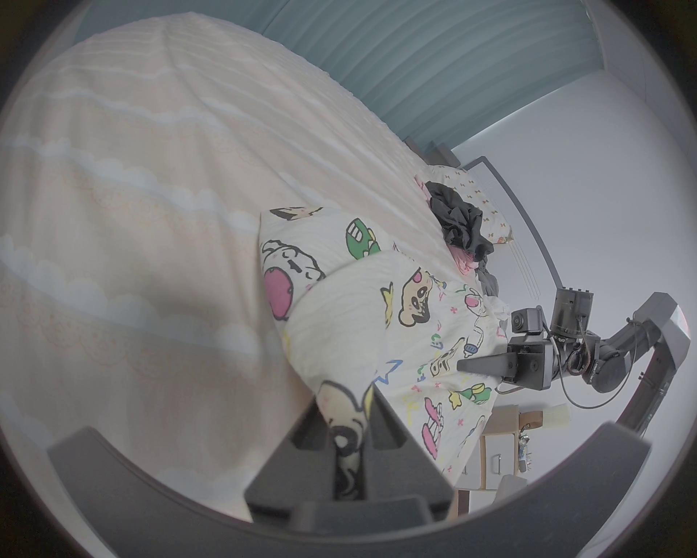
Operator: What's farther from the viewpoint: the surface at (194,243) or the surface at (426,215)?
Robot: The surface at (426,215)
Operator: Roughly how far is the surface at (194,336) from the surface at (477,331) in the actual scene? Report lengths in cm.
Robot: 23.9 centimetres
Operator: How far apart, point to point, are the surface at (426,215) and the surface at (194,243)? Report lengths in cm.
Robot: 54.0 centimetres
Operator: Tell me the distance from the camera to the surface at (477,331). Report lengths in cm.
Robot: 17.4 centimetres
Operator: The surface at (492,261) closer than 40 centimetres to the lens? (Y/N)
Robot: N
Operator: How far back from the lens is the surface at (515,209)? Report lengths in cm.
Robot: 95.7 centimetres
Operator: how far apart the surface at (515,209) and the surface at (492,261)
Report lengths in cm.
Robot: 41.0 centimetres
